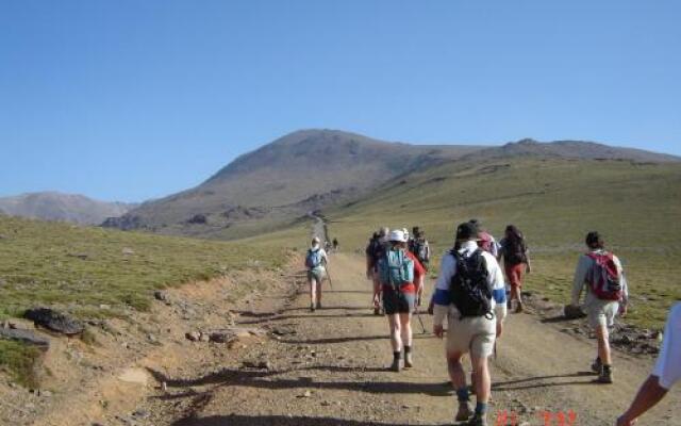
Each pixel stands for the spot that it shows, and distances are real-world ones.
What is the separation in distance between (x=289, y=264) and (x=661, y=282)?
23112 millimetres

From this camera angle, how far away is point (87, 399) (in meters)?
9.94

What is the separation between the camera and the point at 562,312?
1848 centimetres

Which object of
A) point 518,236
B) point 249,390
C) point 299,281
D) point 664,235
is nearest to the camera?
point 249,390

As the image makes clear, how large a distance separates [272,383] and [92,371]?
3378 millimetres

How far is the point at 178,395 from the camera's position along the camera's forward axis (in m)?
10.9

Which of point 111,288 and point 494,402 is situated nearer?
point 494,402

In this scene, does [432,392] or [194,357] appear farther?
[194,357]

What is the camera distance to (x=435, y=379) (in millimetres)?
10414

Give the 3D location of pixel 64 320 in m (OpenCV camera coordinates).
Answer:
(-5.44, 2.11, 12.66)

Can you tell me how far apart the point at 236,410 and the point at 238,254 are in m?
37.9

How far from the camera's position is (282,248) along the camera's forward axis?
67.8 meters

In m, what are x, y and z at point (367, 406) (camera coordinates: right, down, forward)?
(0.38, 2.73, 9.07)

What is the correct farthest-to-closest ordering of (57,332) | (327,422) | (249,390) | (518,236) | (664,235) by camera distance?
(664,235) > (518,236) > (57,332) > (249,390) > (327,422)

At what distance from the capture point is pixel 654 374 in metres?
4.50

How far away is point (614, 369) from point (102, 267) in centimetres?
1984

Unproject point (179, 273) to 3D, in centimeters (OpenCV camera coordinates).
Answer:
(-625, 233, 2489)

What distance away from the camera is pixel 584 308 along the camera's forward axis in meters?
10.6

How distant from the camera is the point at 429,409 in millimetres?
8781

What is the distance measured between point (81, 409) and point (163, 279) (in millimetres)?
12425

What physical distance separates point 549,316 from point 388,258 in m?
8.83

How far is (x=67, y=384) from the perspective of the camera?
10.4 m

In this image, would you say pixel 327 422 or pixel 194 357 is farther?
pixel 194 357
